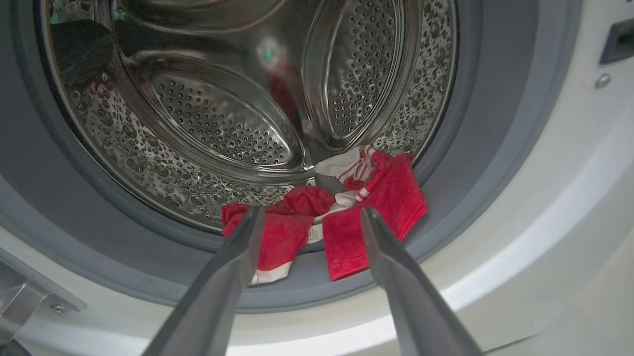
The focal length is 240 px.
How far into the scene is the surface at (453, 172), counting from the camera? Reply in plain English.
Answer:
In this image, the depth of the surface at (453, 172) is roughly 17.7 centimetres.
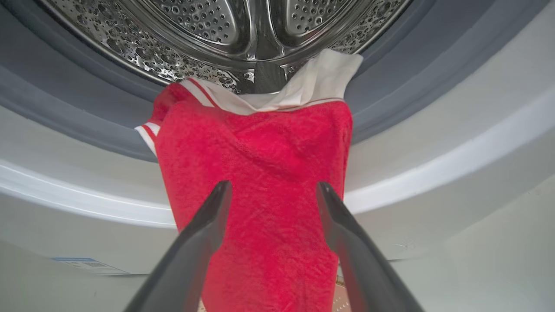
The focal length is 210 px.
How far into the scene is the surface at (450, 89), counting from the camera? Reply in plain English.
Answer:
In this image, the depth of the surface at (450, 89) is roughly 12.8 centimetres.
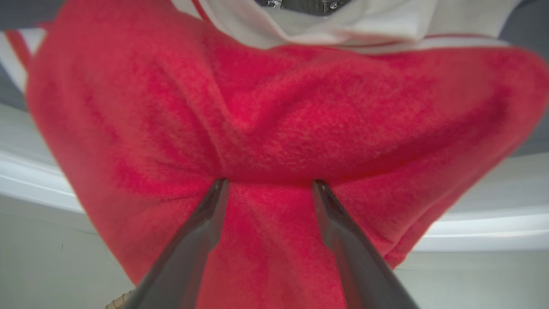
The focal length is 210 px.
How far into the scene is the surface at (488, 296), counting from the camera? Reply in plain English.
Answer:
In this image, the depth of the surface at (488, 296) is roughly 41.4 centimetres.
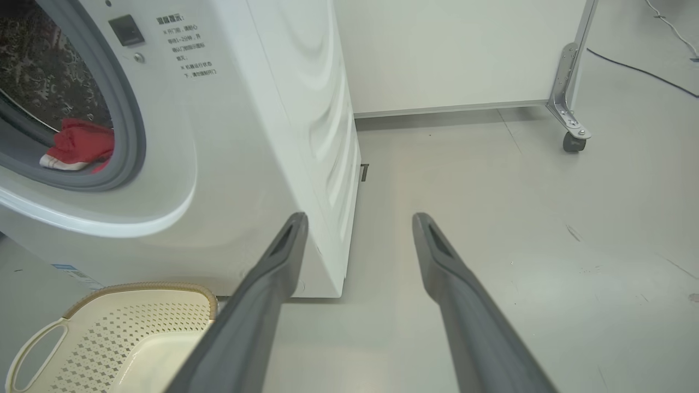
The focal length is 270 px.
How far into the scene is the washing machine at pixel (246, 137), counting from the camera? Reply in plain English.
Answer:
In this image, the depth of the washing machine at pixel (246, 137) is roughly 25.6 centimetres.
